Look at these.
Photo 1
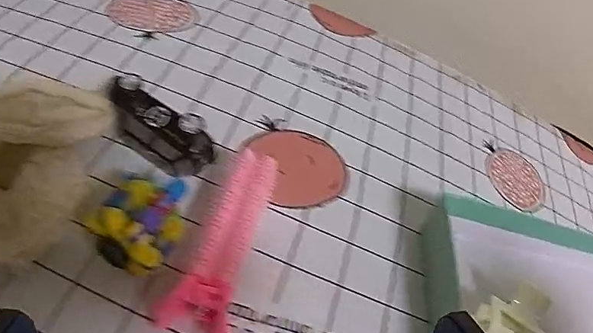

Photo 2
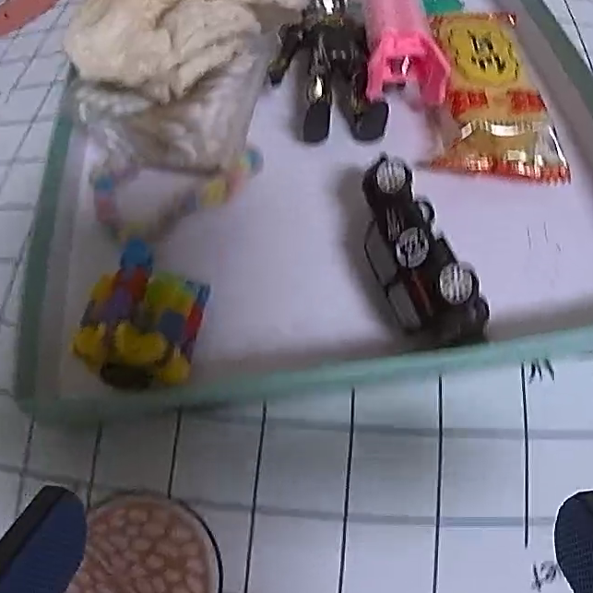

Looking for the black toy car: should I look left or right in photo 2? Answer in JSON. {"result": "right"}
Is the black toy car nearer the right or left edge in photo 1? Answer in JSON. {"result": "left"}
